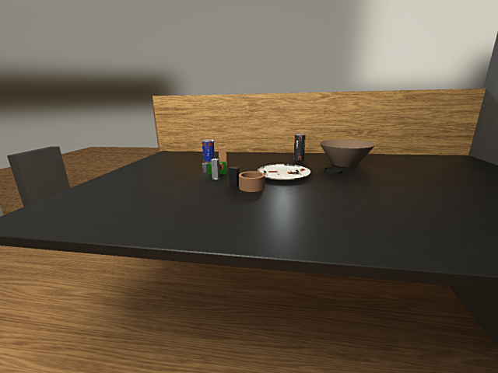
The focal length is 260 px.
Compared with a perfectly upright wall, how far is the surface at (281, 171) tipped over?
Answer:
89°.
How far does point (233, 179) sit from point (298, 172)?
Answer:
30.0 cm.
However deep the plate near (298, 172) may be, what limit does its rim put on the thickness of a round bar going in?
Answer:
21.7 cm.
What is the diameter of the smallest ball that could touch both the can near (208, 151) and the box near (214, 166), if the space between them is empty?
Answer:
13.0 cm.
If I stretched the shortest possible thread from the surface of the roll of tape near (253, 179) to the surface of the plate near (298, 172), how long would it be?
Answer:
4.2 cm.
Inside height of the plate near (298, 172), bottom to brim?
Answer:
1.4 cm.
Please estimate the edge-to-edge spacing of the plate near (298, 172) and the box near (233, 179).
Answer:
10.3 cm.
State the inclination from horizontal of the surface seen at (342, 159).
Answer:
55°.
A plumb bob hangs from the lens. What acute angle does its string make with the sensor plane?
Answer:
19°.
